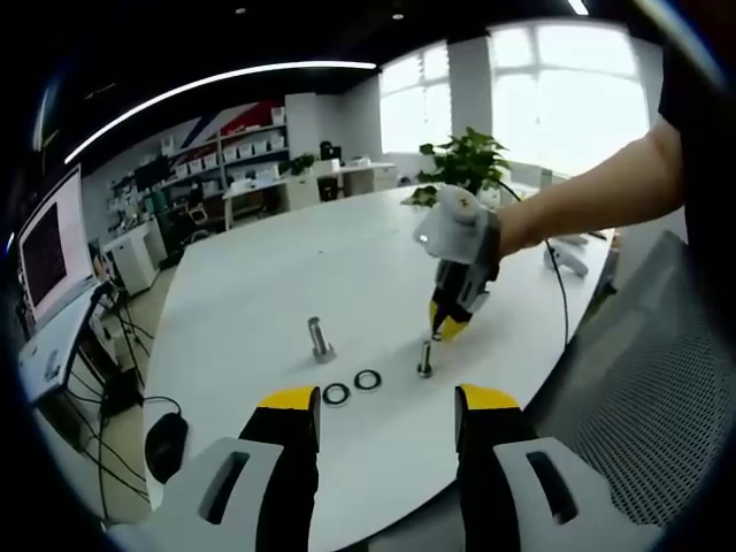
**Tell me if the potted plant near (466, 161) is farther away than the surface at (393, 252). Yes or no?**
Yes

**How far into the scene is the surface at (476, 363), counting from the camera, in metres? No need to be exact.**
0.31 metres

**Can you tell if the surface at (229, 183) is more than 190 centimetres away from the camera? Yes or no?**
Yes

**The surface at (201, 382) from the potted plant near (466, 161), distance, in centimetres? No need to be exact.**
106 centimetres

